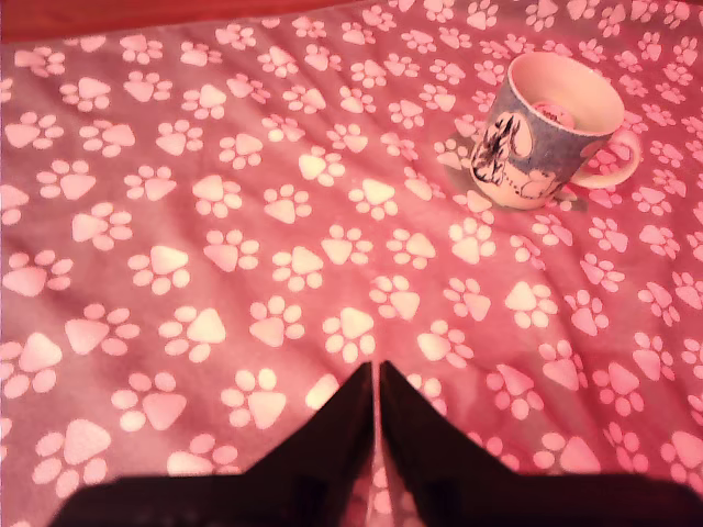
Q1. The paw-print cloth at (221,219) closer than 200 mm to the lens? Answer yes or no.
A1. no

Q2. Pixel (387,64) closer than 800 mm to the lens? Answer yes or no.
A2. yes

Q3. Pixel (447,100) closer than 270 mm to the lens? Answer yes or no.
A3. no

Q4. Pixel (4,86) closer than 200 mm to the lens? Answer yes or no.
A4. no

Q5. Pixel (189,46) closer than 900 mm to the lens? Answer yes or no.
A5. yes

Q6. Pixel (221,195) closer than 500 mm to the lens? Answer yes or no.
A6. yes

